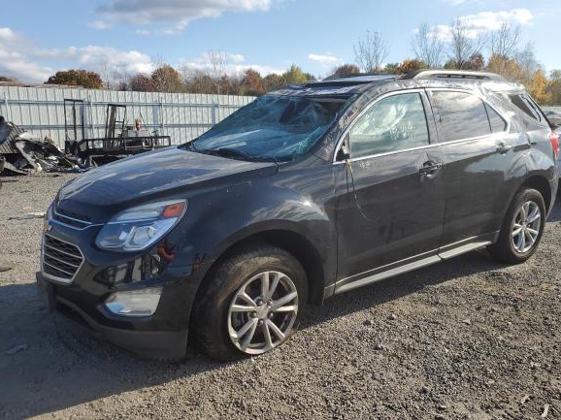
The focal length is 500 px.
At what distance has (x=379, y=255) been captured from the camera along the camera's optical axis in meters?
3.82

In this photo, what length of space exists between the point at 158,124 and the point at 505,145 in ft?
70.0

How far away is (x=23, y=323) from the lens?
386 cm

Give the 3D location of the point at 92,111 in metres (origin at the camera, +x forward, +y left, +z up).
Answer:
(21.47, 7.97, 4.20)

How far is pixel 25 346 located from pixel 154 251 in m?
1.41

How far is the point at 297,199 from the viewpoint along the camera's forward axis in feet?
10.9

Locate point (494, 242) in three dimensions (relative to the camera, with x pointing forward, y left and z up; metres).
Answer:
(4.87, -2.10, -0.31)

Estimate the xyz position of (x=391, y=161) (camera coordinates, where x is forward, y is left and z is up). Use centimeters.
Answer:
(384, -85, 37)

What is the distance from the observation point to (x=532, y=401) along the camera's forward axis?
9.37ft

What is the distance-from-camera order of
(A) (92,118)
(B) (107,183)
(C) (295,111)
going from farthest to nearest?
(A) (92,118), (C) (295,111), (B) (107,183)

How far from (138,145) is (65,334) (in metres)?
12.9

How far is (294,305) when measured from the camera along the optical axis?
3.45 m

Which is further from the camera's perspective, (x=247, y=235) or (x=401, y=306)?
(x=401, y=306)

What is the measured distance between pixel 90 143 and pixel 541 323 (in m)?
19.0

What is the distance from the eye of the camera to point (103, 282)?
2931 millimetres

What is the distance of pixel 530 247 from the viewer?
5246 millimetres

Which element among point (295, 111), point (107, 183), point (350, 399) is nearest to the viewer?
point (350, 399)

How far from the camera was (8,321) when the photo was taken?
3897 mm

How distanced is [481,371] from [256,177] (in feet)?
6.27

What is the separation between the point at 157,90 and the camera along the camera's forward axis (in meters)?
38.3

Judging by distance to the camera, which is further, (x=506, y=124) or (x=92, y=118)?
(x=92, y=118)

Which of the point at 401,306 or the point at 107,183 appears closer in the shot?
the point at 107,183

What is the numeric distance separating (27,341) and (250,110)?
2675mm
